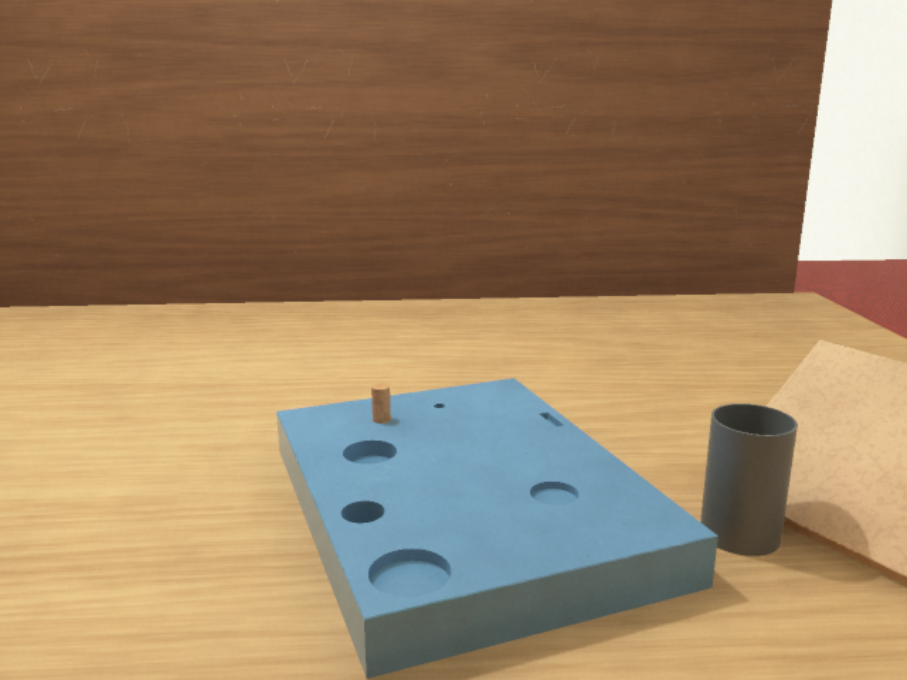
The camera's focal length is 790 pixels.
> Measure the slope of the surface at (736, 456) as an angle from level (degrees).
90 deg
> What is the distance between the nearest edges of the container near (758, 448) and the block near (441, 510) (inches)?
0.9 in
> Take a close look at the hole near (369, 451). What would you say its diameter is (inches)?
1.2 in
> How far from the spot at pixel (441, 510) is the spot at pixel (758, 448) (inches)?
5.9 in
